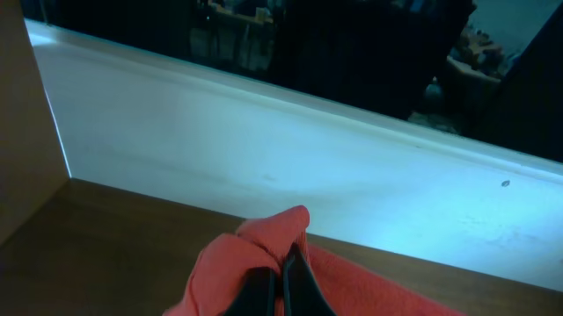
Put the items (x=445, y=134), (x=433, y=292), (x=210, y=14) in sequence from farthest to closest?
1. (x=433, y=292)
2. (x=445, y=134)
3. (x=210, y=14)

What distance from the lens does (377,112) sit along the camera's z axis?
0.641 metres

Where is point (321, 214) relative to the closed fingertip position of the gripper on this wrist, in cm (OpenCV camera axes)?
(10.6, 11.9, 68.5)

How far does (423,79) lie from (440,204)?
1.098 ft

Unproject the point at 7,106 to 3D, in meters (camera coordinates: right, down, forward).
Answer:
(-0.530, -0.101, 0.545)

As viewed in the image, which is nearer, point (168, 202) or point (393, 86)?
point (393, 86)

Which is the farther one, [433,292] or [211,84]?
[433,292]

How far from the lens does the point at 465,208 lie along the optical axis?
0.728 m

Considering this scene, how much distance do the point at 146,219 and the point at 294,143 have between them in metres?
0.429

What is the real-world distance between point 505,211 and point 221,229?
28.99 inches

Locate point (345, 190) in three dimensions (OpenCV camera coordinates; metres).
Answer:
(0.157, 0.081, 0.722)

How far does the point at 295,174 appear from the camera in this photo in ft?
2.307

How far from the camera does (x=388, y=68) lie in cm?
58.2

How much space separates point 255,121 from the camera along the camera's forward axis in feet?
2.041

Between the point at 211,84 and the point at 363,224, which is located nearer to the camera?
the point at 211,84

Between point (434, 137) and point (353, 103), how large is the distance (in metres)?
0.189

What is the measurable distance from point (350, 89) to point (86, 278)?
68.4 cm

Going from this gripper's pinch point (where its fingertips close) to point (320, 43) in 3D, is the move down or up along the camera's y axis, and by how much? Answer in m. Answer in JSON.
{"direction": "up", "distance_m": 0.263}

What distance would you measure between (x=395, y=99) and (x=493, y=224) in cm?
46.1

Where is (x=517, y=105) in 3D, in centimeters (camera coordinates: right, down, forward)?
(50.0, -11.3, 60.1)

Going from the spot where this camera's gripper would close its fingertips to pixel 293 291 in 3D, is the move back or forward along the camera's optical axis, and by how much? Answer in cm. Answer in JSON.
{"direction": "back", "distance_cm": 3.2}

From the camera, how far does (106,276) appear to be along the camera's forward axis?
600mm

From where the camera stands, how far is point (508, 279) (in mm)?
874

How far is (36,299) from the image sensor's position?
540 millimetres

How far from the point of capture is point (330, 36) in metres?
0.558

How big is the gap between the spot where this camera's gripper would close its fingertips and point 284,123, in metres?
0.535

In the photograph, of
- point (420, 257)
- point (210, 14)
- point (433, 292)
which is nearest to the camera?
point (210, 14)
